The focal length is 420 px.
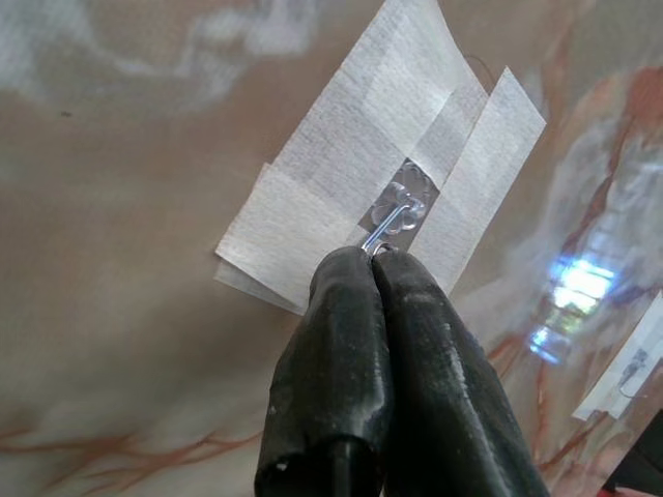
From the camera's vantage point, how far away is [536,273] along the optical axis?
0.655 feet

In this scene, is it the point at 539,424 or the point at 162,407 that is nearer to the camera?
the point at 162,407

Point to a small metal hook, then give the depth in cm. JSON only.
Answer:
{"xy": [385, 224], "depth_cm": 13.5}

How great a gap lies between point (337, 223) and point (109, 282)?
63 mm

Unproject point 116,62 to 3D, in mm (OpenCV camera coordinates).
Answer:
(-41, -35, 82)

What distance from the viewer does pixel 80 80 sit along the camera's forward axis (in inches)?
3.14

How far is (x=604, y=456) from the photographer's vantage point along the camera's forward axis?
39.6cm

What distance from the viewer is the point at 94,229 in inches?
3.60

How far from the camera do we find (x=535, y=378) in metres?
0.24

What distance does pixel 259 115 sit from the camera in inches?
3.98

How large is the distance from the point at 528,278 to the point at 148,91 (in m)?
0.18

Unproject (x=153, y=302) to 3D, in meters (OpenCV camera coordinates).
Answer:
(-0.044, 0.016, 0.105)

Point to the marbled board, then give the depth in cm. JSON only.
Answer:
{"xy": [136, 154], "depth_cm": 9.0}

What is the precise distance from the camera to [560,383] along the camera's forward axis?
0.877ft

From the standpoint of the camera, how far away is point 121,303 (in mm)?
101

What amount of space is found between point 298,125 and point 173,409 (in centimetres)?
8.8

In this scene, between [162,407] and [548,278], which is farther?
[548,278]

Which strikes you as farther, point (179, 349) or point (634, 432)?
point (634, 432)

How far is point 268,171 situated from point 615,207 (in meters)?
0.20
